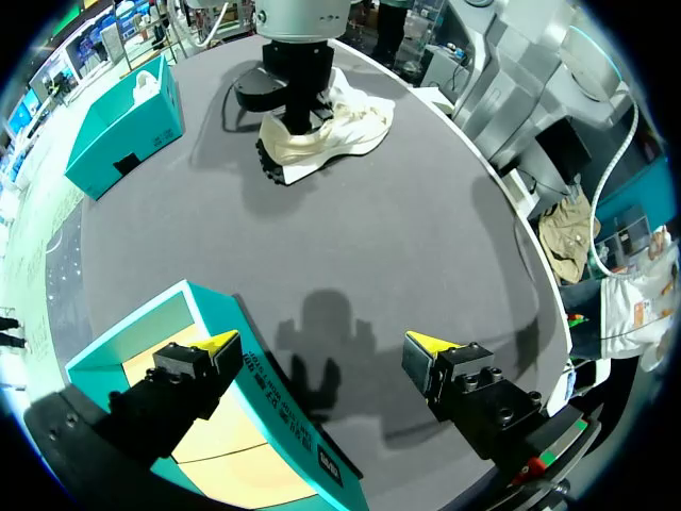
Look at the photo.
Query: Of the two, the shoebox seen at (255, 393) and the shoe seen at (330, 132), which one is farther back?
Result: the shoe
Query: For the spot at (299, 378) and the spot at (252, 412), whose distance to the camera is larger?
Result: the spot at (299, 378)
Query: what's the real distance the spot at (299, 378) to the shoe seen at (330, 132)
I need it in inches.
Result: 14.2 in
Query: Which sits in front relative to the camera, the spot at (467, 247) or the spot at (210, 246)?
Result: the spot at (210, 246)
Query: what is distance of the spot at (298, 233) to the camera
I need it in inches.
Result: 13.3 in
